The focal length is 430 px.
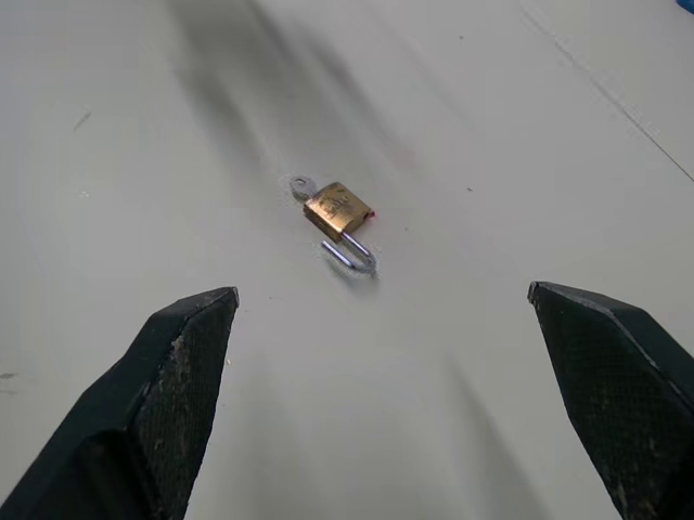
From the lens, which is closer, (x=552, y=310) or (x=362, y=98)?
(x=552, y=310)

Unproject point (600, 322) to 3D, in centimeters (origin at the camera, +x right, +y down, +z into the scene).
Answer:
(4.6, 1.2, 7.5)

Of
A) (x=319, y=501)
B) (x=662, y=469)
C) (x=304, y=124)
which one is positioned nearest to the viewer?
(x=662, y=469)

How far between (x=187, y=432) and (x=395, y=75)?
0.872 feet

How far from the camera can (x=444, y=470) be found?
0.497ft

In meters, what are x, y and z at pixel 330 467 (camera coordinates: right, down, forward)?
(-0.003, 0.065, 0.129)

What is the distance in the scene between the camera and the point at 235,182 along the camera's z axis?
21.0cm

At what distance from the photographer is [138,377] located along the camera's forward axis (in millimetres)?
63

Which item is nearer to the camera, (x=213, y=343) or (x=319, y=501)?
(x=213, y=343)

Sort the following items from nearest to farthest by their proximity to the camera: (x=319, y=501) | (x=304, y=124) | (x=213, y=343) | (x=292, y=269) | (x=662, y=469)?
(x=662, y=469) → (x=213, y=343) → (x=319, y=501) → (x=292, y=269) → (x=304, y=124)

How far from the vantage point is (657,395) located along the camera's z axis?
0.202 feet

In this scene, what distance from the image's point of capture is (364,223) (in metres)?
0.21

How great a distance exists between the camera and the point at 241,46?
0.27 m

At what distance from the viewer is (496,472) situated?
156mm

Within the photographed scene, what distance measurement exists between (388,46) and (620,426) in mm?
289

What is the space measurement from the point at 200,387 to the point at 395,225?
0.493ft

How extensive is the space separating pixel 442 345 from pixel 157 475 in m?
0.14

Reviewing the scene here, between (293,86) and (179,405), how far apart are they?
0.23 meters

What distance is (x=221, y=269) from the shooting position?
182 mm

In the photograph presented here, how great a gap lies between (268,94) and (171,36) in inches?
2.95

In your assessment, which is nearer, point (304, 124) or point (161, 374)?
point (161, 374)

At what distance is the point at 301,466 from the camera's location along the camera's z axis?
0.404 ft

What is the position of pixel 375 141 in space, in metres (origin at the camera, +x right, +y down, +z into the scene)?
(0.020, -0.067, 0.245)
